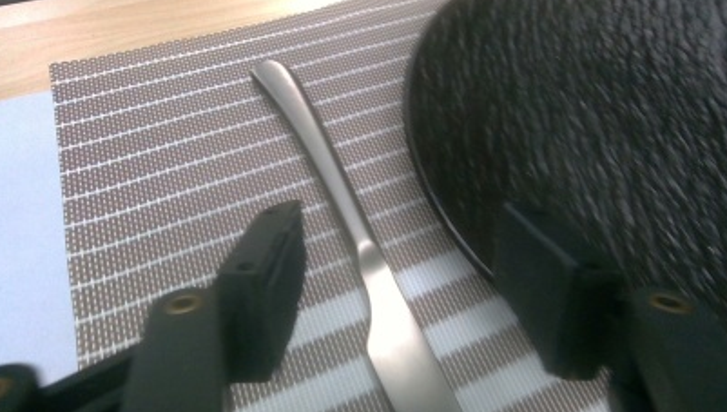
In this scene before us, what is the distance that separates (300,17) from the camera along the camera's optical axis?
0.683 feet

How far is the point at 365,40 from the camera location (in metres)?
0.204

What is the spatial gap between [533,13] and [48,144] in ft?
0.764

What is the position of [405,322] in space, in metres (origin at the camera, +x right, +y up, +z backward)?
(0.015, -0.042, -0.142)

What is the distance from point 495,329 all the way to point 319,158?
0.319 ft

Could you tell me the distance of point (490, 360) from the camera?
0.456 feet

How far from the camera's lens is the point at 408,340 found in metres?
0.139

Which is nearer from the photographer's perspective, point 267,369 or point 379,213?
point 267,369

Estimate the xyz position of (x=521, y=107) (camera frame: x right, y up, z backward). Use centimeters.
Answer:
(7.1, 4.4, -17.7)

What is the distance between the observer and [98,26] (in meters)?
0.198

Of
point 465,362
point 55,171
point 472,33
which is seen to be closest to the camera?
point 465,362

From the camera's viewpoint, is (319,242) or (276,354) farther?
(319,242)

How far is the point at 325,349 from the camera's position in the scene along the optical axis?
0.450ft

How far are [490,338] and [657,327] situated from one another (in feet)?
0.284

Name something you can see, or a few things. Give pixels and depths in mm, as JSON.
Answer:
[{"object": "dark round plate", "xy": [593, 106], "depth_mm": 182}, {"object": "striped placemat", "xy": [158, 151], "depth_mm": 168}]

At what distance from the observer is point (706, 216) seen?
0.160 meters

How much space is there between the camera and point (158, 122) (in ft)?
0.573

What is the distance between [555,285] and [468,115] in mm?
107
